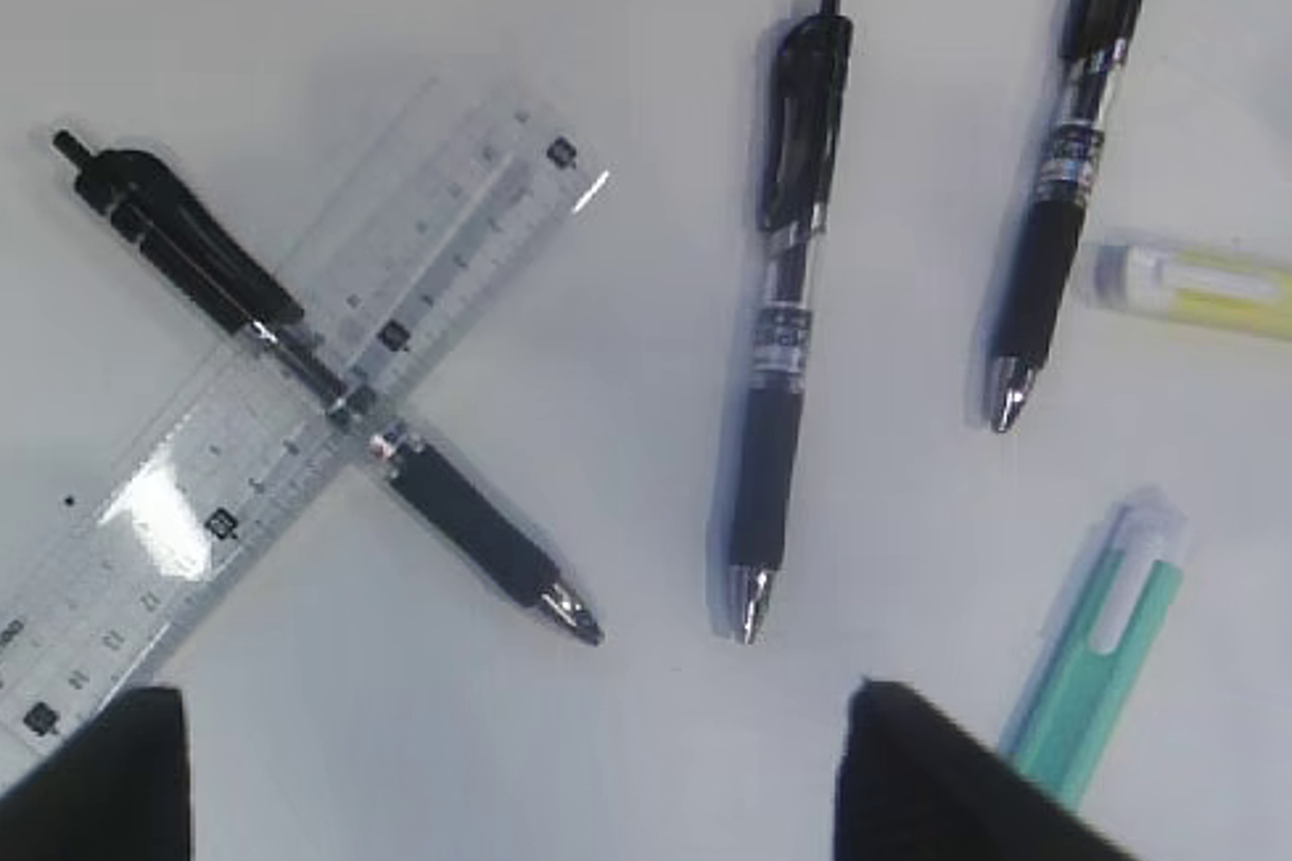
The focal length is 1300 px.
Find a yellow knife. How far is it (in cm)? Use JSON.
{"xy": [1232, 291], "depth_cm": 29.9}
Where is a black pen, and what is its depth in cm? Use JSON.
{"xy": [466, 526], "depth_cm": 26.2}
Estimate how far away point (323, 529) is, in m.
0.263
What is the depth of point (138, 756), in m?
0.103
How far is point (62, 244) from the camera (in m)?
0.259
